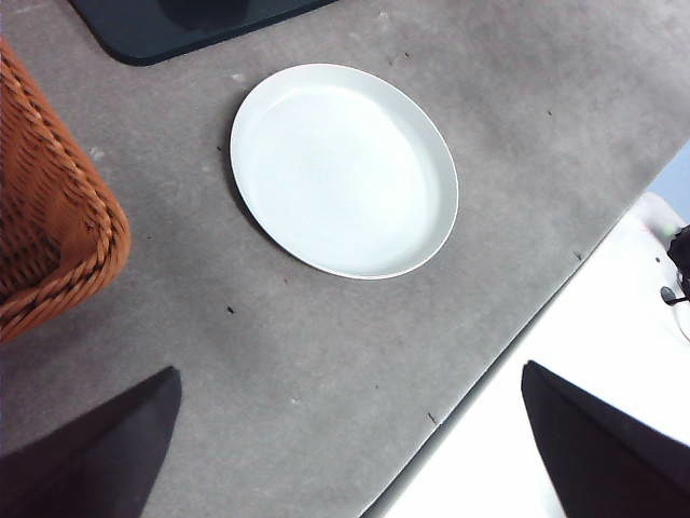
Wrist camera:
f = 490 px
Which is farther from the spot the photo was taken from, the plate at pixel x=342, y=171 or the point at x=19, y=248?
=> The plate at pixel x=342, y=171.
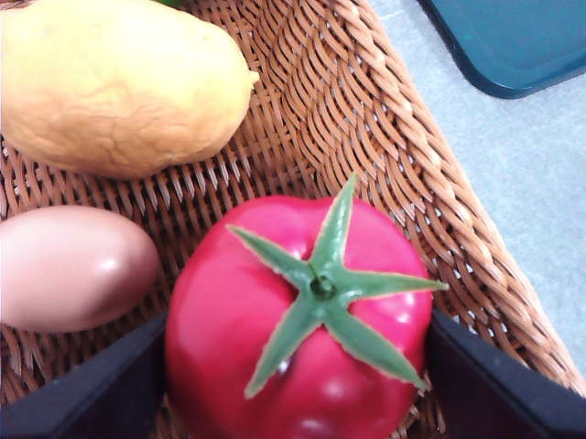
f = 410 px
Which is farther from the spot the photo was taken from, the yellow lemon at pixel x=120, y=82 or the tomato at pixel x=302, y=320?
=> The yellow lemon.
